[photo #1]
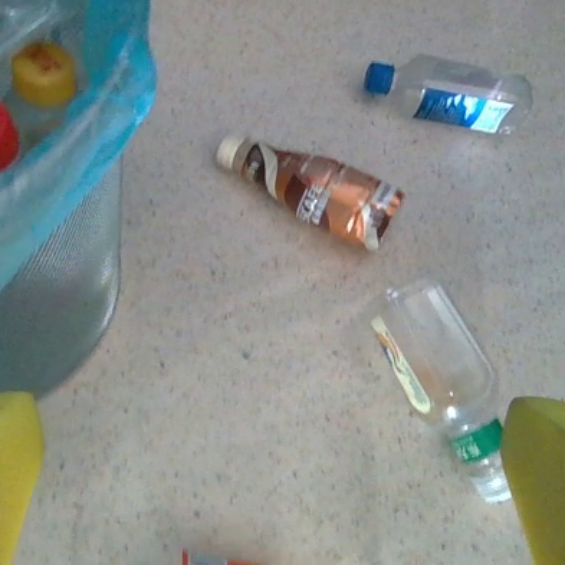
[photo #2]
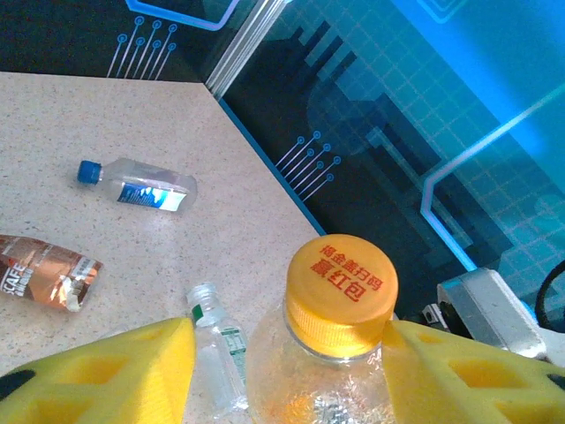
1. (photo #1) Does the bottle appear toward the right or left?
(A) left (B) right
(B) right
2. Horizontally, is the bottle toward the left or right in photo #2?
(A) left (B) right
(A) left
